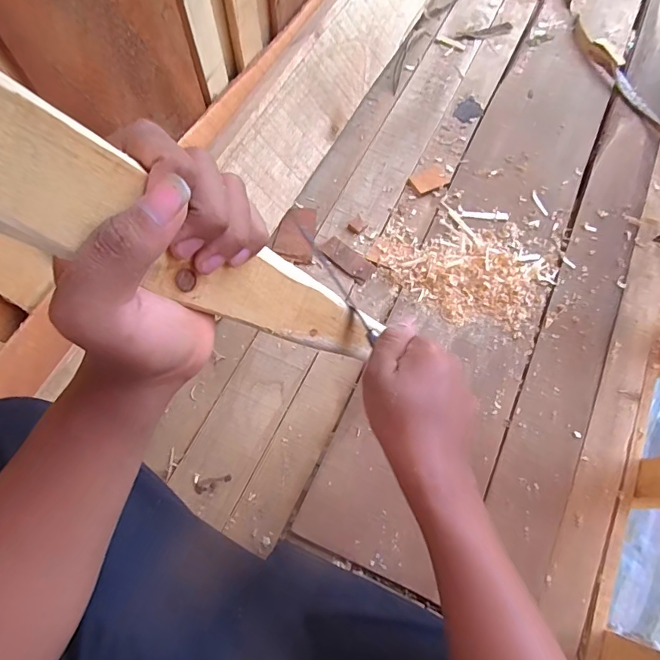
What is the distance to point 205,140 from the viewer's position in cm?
62.1

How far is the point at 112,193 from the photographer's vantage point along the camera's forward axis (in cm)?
16.7

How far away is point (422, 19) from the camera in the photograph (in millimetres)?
859

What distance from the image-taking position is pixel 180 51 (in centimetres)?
53.5

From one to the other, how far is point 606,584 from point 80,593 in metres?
0.55

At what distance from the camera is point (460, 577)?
27.8 cm

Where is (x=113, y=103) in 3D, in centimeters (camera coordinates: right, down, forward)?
(-23.6, -24.8, 48.1)

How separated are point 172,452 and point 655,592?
103.2cm

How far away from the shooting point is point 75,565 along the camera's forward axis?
9.75 inches

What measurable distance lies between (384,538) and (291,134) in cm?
57.9

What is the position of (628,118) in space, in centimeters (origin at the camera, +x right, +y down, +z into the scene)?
(53.1, -37.5, 78.3)

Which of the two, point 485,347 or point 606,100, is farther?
point 606,100

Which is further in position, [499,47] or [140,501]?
[499,47]

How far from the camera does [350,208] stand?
27.26 inches

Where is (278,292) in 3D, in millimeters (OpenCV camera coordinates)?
(-32, -23, 275)

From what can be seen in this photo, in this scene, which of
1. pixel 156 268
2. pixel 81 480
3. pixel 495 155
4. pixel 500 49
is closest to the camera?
pixel 156 268

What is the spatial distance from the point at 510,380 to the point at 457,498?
339 millimetres

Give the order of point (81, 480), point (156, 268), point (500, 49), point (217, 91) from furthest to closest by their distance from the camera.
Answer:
1. point (500, 49)
2. point (217, 91)
3. point (81, 480)
4. point (156, 268)

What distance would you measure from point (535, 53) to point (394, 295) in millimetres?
605

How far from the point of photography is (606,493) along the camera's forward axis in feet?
1.78

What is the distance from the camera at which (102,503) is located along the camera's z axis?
0.799 ft

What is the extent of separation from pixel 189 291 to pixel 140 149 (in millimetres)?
67

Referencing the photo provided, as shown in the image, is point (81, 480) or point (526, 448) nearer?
point (81, 480)
